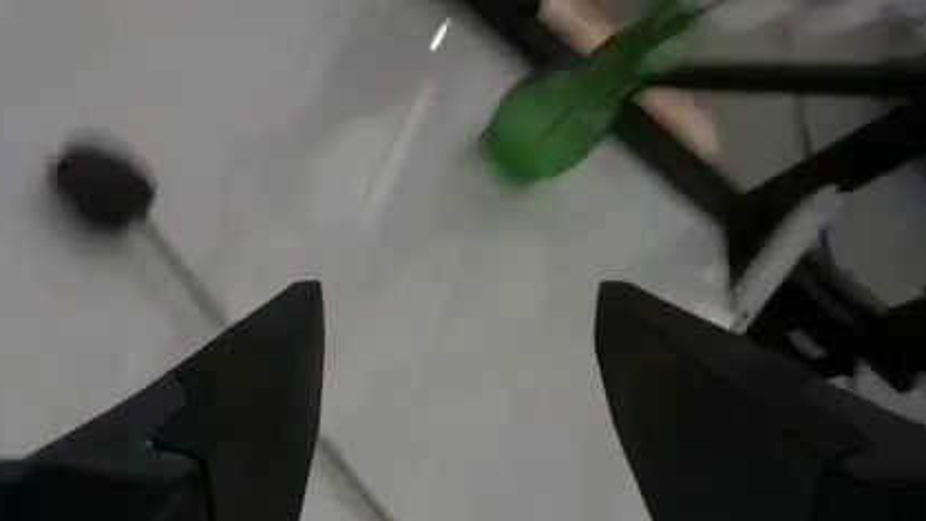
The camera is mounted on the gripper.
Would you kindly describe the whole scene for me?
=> The blurry view looks toward a pale, slightly shiny surface, with two dark gripper fingers reaching in from the bottom. A thin stem with a dark, rounded tip runs across the left side, and a rounded green object is near the top. Black bars or framework fill much of the right side.
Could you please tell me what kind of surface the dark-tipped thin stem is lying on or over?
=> A pale grey or whitish surface
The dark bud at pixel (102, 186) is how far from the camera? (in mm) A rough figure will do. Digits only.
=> 317
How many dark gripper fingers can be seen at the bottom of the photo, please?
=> Two
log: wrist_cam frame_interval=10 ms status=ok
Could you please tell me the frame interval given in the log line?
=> 10 ms
